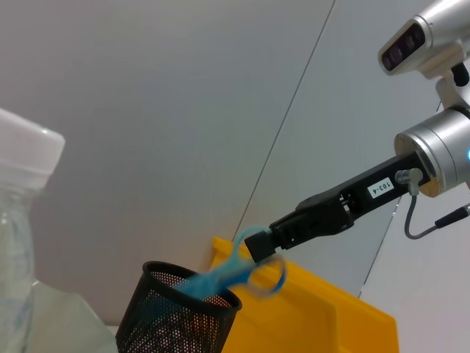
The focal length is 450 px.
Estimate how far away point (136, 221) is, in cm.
46.8
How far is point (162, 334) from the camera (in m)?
0.311
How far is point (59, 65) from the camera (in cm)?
37.7
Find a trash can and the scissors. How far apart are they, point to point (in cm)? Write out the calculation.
Trash can: pixel (164, 321), depth ≈ 31.1 cm
Scissors: pixel (196, 287), depth ≈ 37.3 cm
Gap in the image plane ≈ 2.0 cm
Depth gap = 37.3 - 31.1 = 6.2 cm
Straight-line distance = √(gap in the image plane² + depth gap²) = √(2.0² + 6.2²) = 6.5 cm
